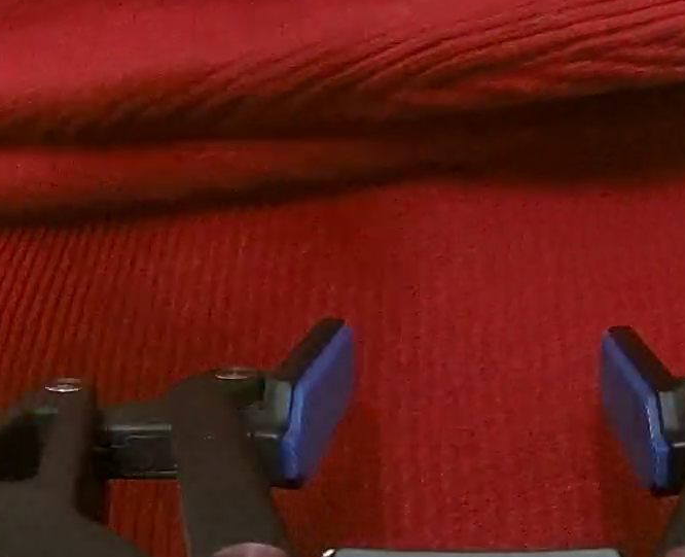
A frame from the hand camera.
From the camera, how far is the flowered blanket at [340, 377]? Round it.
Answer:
not in this picture
Find a red knitted sweater and give the pixel.
Answer:
[301, 292]
